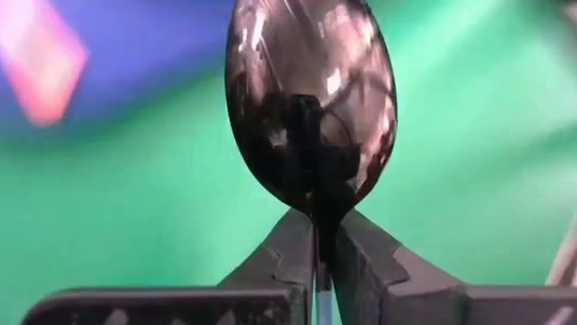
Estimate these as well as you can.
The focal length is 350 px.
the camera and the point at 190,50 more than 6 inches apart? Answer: Yes
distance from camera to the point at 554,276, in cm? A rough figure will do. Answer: 33 centimeters
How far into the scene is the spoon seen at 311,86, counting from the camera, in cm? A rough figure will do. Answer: 8 centimeters
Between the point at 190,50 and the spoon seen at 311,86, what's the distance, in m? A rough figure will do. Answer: 0.19 meters
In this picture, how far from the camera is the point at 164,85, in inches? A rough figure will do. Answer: 9 inches
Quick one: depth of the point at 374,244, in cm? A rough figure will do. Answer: 7 centimeters
